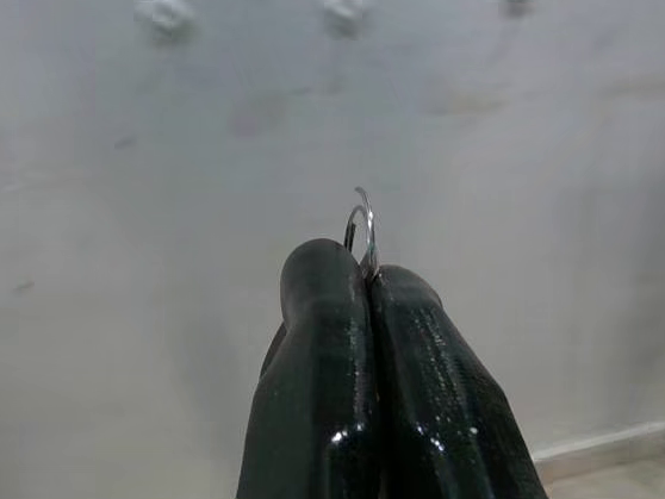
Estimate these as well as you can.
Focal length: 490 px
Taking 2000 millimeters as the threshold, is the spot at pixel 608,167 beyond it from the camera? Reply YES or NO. NO
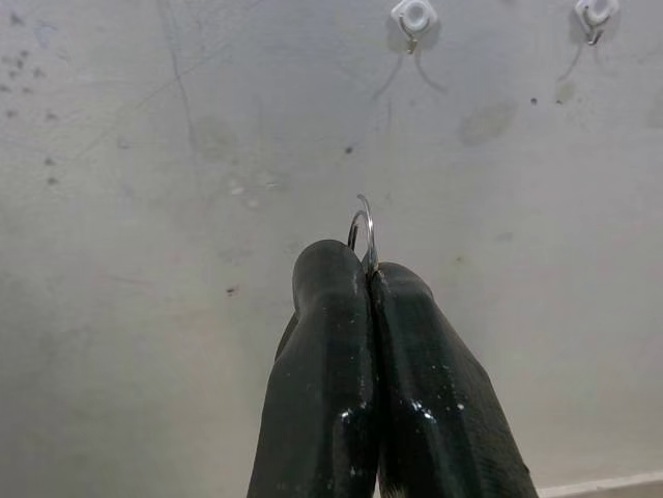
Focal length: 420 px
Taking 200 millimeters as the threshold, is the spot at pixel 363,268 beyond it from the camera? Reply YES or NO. NO
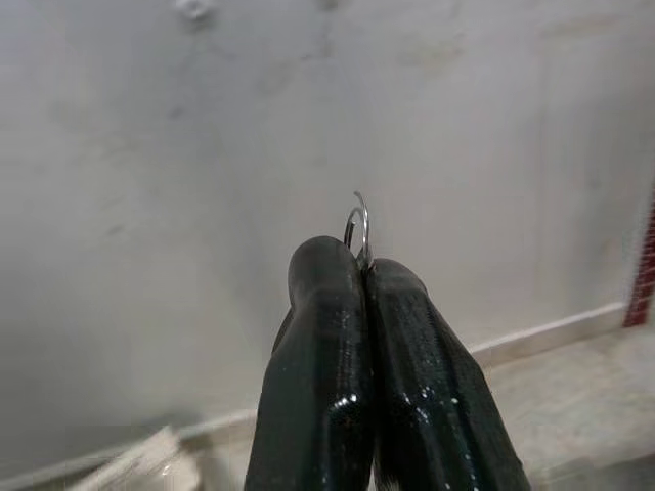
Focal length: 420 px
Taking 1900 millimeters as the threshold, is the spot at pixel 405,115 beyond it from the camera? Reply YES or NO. NO
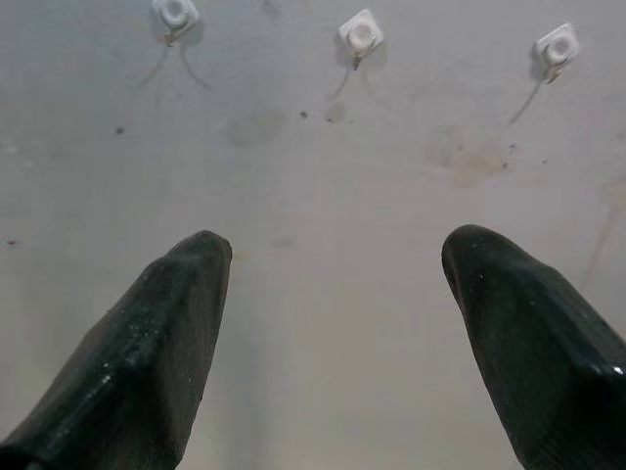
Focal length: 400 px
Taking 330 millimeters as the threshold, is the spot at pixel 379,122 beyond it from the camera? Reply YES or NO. YES
